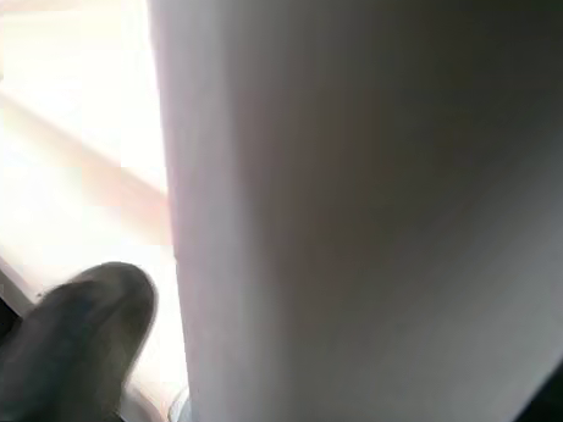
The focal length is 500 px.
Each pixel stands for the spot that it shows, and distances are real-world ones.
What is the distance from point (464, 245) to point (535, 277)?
0.62 inches

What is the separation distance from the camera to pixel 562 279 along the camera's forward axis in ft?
0.239

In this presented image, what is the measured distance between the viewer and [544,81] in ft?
0.173

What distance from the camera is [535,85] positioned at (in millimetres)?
53

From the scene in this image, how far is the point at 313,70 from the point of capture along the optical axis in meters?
0.065

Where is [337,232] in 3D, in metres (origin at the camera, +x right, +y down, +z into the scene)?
(0.007, 0.003, 0.061)

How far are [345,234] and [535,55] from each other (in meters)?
0.027

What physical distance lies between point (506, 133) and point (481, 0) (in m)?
0.014

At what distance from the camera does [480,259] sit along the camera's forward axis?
64mm

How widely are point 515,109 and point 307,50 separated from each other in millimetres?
23

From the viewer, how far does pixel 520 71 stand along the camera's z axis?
0.052 metres

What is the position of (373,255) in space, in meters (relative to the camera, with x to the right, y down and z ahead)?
(0.011, 0.006, 0.063)

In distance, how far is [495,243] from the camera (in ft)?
0.205

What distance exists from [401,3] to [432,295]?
0.038 m

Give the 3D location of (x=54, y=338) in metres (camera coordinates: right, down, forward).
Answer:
(-0.033, 0.019, 0.069)

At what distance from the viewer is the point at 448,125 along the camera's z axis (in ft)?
0.174

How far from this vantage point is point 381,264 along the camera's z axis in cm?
6.4
